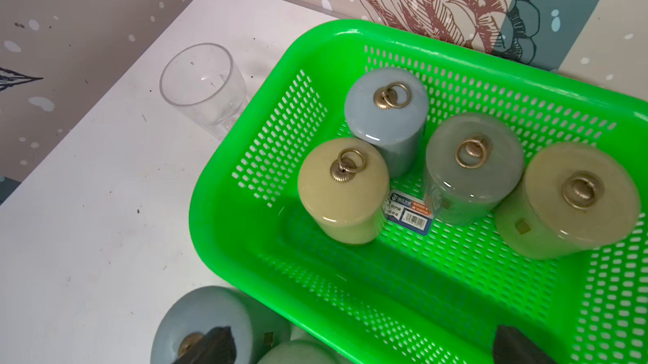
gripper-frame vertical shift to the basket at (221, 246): 52 millimeters down
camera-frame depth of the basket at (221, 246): 220 millimeters
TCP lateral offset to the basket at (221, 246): 112 millimeters to the left
